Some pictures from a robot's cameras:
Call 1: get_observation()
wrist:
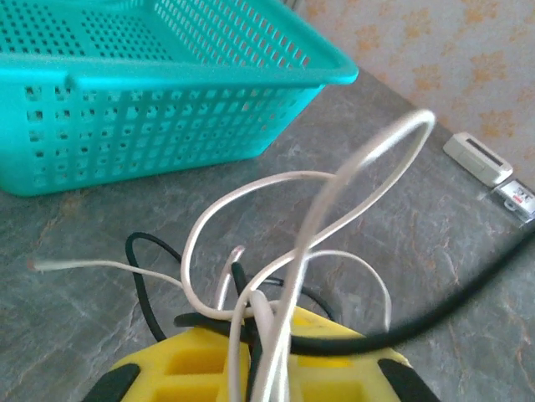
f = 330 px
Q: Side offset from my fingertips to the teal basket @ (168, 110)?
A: Around 5.5 centimetres to the left.
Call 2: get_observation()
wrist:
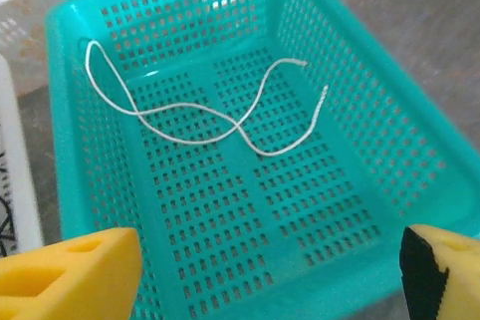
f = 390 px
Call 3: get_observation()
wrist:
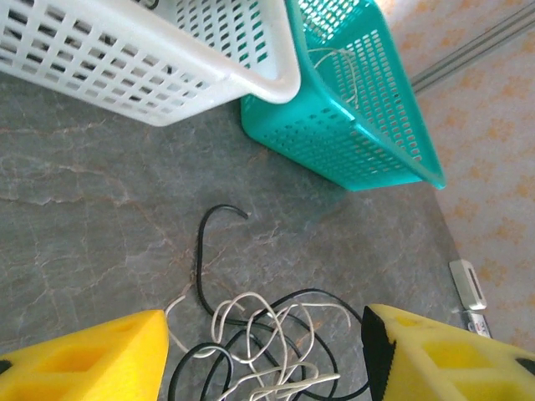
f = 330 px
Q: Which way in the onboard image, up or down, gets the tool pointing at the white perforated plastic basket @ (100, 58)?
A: Looks like up.
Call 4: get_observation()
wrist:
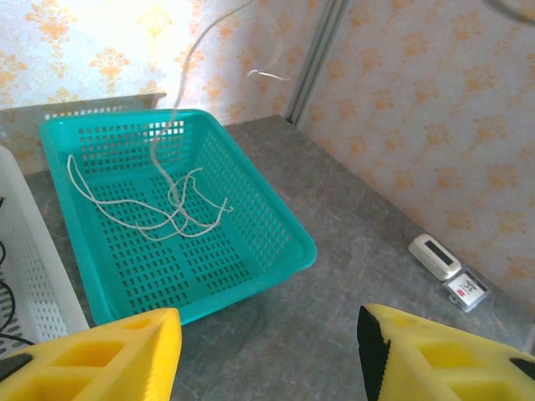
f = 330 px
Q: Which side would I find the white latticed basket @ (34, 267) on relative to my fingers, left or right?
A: Pretty sure it's left.
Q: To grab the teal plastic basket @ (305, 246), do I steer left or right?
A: Should be right.
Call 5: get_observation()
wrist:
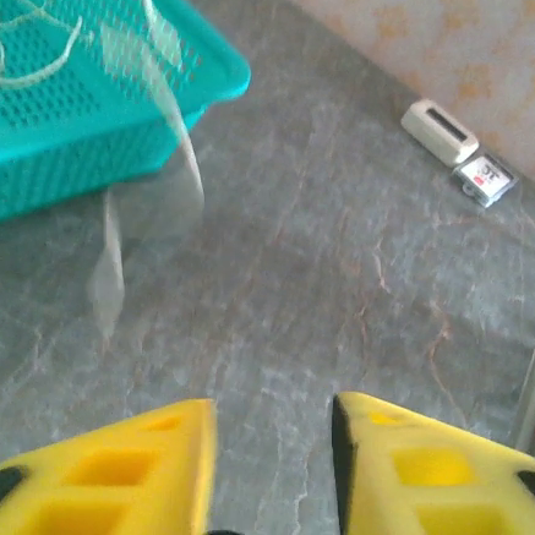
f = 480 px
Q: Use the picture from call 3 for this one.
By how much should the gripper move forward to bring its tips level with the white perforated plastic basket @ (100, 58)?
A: Around 10.6 centimetres forward.
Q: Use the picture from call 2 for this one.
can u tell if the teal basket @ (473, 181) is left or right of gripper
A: Hmm, right.
